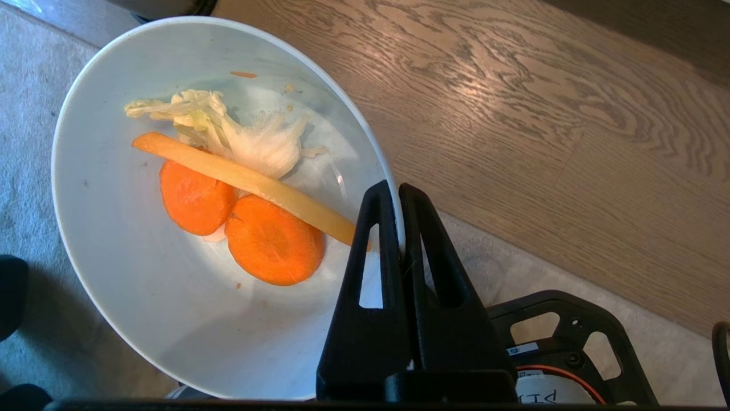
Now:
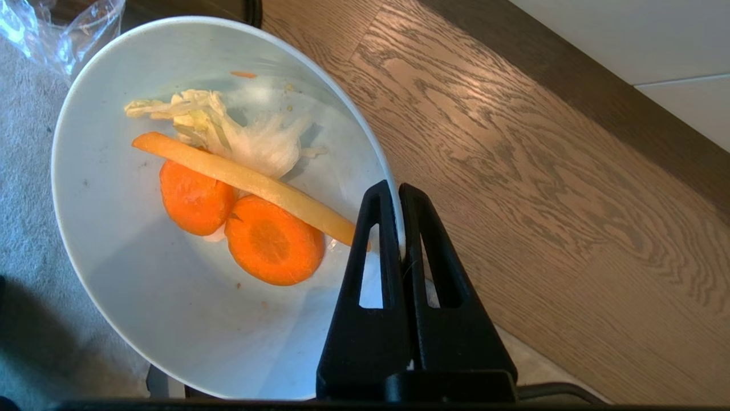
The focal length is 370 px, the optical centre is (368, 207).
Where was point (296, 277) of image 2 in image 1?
moved
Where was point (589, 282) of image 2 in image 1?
[578, 170]
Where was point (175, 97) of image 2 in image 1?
moved
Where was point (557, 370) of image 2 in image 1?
[564, 274]
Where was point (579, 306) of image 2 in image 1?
[573, 199]
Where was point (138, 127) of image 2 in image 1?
moved
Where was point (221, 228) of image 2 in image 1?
moved
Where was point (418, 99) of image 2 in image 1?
[371, 16]
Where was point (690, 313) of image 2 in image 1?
[694, 186]
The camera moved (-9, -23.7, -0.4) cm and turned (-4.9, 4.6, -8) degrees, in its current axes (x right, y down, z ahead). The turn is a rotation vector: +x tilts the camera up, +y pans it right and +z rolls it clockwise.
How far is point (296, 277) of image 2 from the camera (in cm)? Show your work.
Match in image 1: it moved, so can't triangulate
Depth ≈ 15.9 cm
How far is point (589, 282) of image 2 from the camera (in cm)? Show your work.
Match in image 1: (578, 170)
Lens distortion: small
With the camera's turn undone = (578, 170) rotated by (4.9, -4.6, 8) degrees = (547, 167)
Shift in y = 167 − 282 = -115 px
Pixels from centre = 167 − 207 = -40 px
Depth = (focal length × move down − pixels from centre × move ahead) ÷ shift = (370 × (-23.7) − (-40) × (-0.4)) ÷ (-115) = (-8769 − 16) ÷ (-115) = -8785 ÷ (-115) = 76.4 cm
